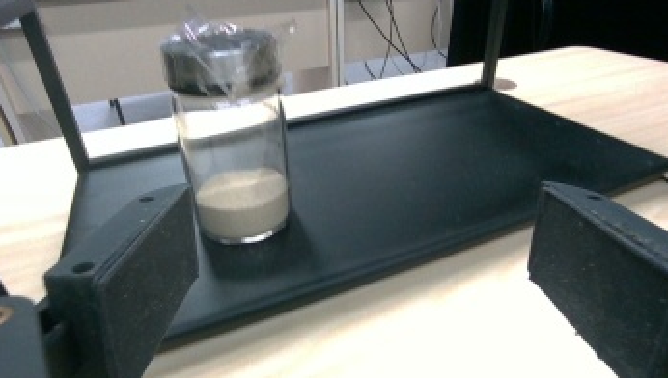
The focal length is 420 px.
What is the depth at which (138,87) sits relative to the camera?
1479 mm

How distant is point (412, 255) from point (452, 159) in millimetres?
122

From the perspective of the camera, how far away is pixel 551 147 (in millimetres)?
325

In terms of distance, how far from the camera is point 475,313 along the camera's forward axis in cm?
20.3

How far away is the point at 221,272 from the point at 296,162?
4.78 inches

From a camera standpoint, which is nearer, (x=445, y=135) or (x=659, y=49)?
(x=445, y=135)

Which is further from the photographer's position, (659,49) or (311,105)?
(659,49)

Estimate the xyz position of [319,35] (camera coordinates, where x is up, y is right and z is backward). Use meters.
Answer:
(0.608, -0.058, -1.635)

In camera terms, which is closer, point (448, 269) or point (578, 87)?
point (448, 269)

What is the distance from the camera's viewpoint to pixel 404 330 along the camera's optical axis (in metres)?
0.195

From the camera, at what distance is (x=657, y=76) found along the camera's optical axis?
50.8 cm

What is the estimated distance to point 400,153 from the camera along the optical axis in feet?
1.067

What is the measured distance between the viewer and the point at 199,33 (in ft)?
0.612

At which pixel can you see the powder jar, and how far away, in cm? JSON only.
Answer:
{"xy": [228, 135], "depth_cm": 20.2}

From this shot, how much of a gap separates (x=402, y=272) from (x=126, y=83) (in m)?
1.510

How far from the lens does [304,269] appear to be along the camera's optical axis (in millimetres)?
218

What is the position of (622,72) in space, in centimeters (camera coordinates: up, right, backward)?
(14.7, 36.3, -52.2)

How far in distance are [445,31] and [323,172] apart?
66.40 inches
